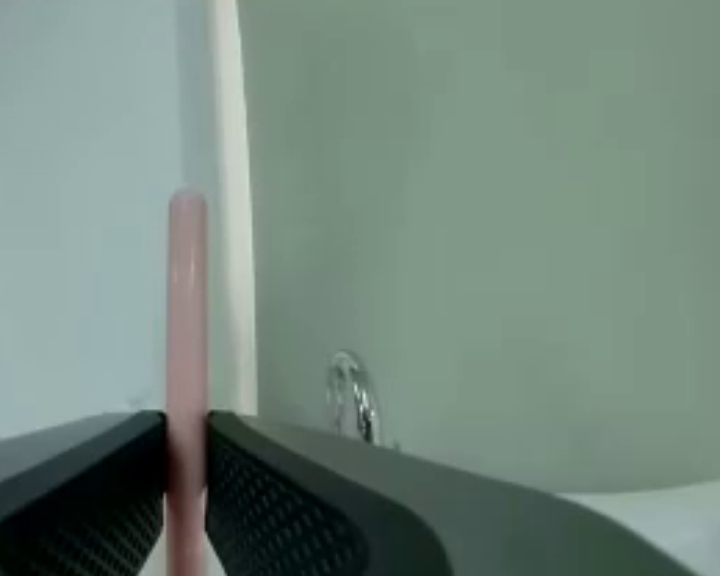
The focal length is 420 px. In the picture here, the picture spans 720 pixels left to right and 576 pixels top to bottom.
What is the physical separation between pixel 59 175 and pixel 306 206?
0.53m

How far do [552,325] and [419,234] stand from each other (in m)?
0.24

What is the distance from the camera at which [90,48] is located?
25.04 inches

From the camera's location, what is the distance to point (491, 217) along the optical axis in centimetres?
64.7

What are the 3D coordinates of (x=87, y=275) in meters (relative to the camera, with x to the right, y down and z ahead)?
(-0.516, -0.010, 0.691)

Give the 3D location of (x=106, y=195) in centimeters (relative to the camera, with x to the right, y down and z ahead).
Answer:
(-45.7, -16.6, 65.8)

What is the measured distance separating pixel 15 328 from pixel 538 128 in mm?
1156

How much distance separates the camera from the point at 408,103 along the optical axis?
65.4 centimetres

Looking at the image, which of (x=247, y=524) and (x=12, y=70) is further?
(x=12, y=70)

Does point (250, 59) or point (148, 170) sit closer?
point (148, 170)

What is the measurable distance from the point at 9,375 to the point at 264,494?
3.719ft

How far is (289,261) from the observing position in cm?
74.1

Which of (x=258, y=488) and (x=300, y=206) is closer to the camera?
(x=258, y=488)

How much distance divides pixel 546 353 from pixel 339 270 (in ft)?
1.12

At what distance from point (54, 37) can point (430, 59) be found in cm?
82.3

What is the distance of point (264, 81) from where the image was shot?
0.71 m

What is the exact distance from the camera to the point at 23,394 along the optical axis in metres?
0.80

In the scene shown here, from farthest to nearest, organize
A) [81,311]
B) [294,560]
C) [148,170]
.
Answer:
[81,311] > [148,170] > [294,560]

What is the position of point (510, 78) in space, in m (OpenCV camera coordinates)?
(0.243, -0.298, 0.611)

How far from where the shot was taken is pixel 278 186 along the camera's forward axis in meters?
0.73

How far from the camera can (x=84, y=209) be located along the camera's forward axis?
679 millimetres

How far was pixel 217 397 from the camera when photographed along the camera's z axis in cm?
70.8

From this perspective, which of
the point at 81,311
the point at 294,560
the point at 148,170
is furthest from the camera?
the point at 81,311
